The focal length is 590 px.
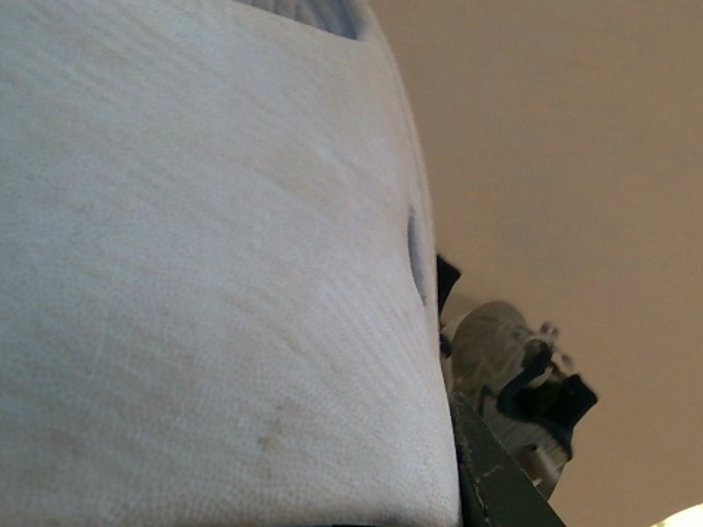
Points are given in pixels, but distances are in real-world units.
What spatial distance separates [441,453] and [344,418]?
0.018 meters

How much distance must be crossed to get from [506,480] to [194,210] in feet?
0.166

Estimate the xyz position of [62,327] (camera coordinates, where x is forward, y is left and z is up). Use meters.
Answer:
(0.058, 0.028, -0.006)

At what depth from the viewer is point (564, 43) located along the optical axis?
0.332 meters

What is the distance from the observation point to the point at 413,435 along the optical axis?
7.0 centimetres

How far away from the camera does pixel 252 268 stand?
64 millimetres

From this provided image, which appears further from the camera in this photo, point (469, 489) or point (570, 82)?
point (570, 82)

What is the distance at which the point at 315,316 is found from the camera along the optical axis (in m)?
0.066

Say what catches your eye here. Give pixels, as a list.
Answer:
- shoe (511,361)

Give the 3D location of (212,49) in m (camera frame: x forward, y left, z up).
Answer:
(0.072, 0.017, 0.026)

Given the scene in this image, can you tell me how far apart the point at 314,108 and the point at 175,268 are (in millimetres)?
29

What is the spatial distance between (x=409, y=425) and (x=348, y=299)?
1.7 centimetres

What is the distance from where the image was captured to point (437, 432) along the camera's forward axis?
74 mm

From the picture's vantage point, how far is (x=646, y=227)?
38.8 centimetres

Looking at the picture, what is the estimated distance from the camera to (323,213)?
7.1 centimetres

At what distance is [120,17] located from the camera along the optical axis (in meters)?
0.070
